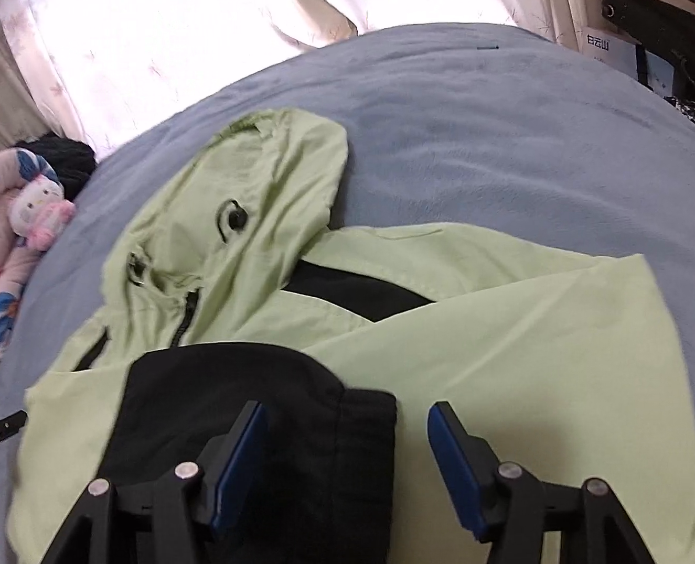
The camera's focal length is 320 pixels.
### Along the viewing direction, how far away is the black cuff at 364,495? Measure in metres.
Close to 0.104 metres.

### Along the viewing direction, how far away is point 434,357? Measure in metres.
Close to 0.143 metres.

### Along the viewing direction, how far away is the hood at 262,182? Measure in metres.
Close to 0.249 metres.

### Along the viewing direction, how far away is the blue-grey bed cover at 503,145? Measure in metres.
Close to 0.243 metres.

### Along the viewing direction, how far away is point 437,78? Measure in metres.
Close to 0.365 metres.

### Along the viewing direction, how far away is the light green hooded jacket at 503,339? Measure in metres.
Close to 0.140 metres.

